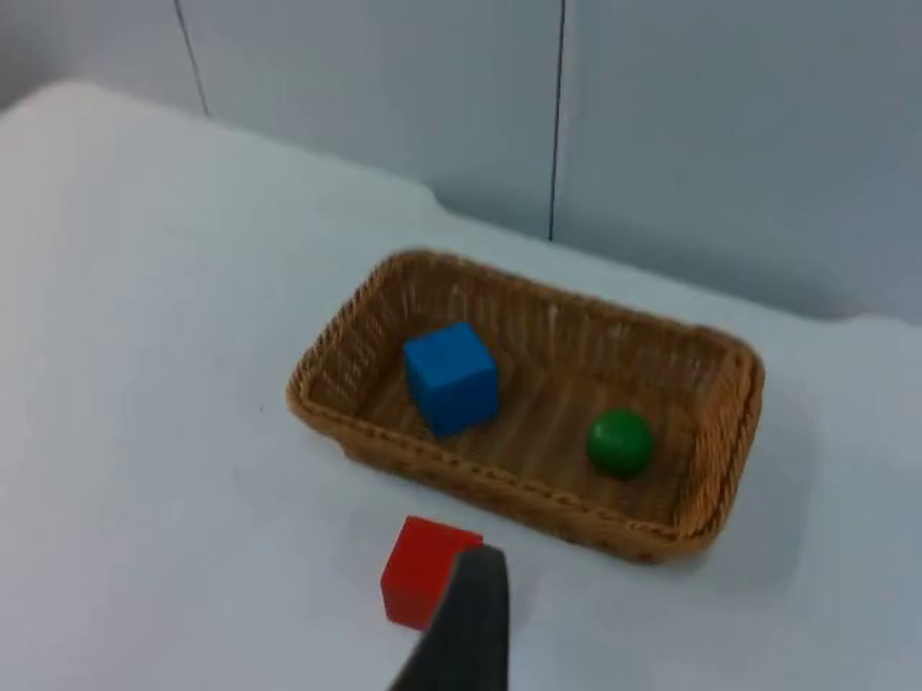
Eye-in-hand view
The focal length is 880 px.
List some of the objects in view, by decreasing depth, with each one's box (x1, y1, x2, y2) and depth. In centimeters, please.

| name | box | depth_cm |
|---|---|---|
| brown wicker basket | [287, 250, 764, 563] | 66.2 |
| blue cube | [403, 322, 498, 438] | 58.5 |
| green ball | [586, 410, 654, 478] | 56.9 |
| red cube | [380, 517, 483, 631] | 50.7 |

